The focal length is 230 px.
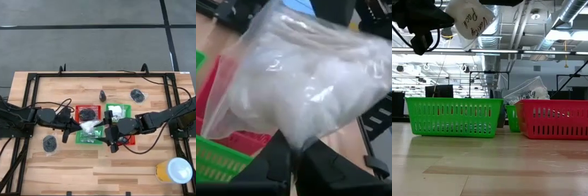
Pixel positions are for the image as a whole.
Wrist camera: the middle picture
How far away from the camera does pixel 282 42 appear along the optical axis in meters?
0.11

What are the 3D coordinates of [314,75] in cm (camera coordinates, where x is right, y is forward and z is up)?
(0.8, 9.6, 0.9)

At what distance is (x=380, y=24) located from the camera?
202 millimetres

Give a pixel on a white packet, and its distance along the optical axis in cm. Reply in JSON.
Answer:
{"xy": [306, 83], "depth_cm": 9.4}

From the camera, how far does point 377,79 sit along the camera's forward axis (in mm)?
102

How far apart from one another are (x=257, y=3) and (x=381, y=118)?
0.53m

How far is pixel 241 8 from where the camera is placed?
0.57 meters

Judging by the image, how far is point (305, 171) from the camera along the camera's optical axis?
7.9cm

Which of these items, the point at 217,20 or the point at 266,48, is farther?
the point at 217,20

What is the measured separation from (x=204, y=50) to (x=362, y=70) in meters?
0.43

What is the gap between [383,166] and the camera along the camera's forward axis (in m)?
0.48

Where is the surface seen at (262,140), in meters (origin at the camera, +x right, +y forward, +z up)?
(-0.045, 0.314, -0.059)

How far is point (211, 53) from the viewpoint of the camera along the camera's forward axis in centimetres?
47.1

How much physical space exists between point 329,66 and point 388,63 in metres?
0.03

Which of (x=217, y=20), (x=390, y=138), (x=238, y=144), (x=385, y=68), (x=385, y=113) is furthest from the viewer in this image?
(x=390, y=138)

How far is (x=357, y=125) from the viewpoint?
56.8cm

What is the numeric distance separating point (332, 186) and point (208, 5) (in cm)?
64.0

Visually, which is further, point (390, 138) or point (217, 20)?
point (390, 138)
